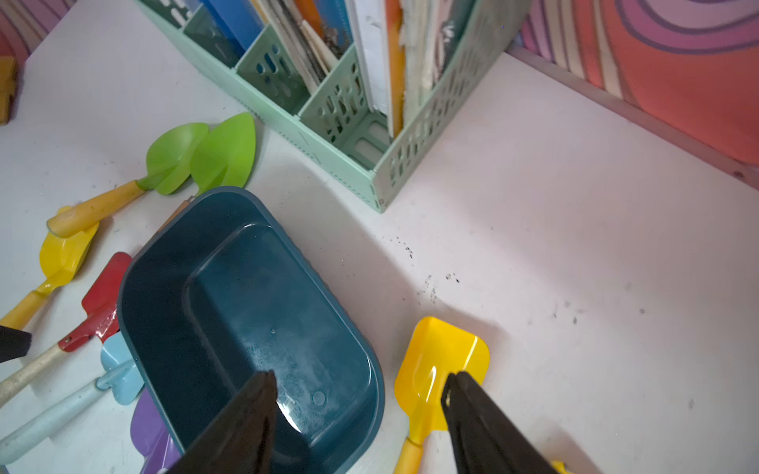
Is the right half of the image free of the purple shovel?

yes

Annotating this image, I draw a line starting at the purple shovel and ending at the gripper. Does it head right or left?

right

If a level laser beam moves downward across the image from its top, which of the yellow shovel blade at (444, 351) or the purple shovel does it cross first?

the yellow shovel blade

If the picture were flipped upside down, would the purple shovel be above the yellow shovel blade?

yes

